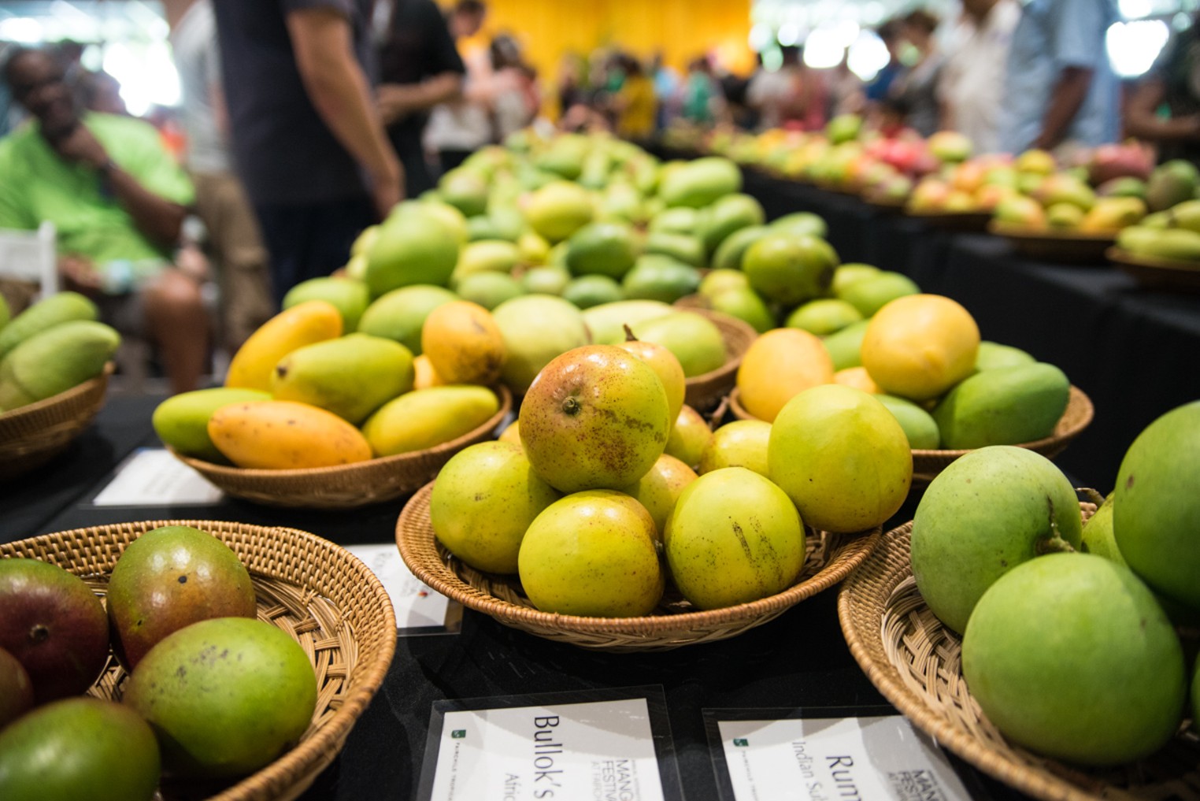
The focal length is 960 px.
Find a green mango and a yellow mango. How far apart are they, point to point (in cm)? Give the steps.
Green mango: pixel (345, 375), depth ≈ 81.0 cm
Yellow mango: pixel (284, 436), depth ≈ 76.0 cm
Offset across the image ≈ 6.0 cm
Depth offset = 81.0 - 76.0 = 5.0 cm
Total distance = √(offset across the image² + depth offset²) = √(6.0² + 5.0²) = 7.8 cm
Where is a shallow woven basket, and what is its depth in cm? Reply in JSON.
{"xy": [616, 631], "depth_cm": 52.9}
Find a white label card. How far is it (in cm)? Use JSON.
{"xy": [156, 483], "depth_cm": 88.1}
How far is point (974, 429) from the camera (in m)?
0.736
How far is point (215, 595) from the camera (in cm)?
54.4
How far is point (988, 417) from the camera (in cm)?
72.9
